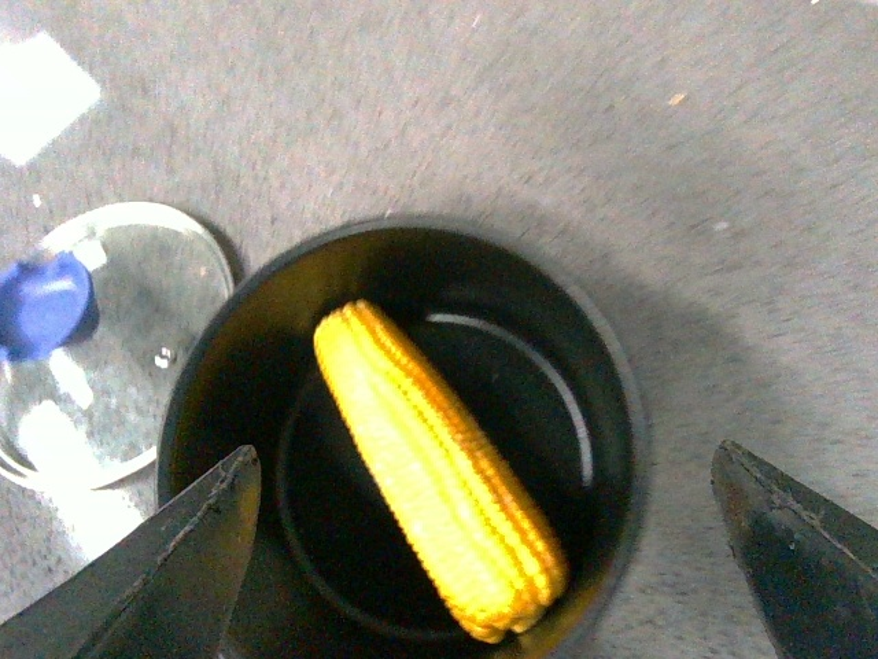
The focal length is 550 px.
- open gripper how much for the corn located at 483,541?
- Around 4.7 cm.
